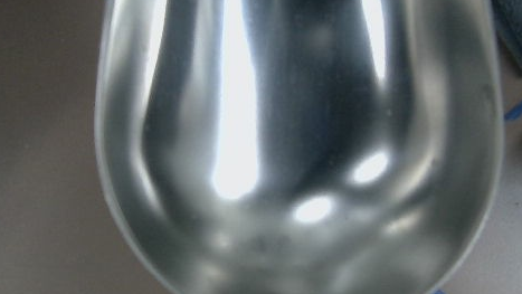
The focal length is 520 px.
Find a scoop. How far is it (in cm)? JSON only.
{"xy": [299, 130], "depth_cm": 12.9}
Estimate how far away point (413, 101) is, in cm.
13.4
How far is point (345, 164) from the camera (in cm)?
13.0
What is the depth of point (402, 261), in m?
0.13
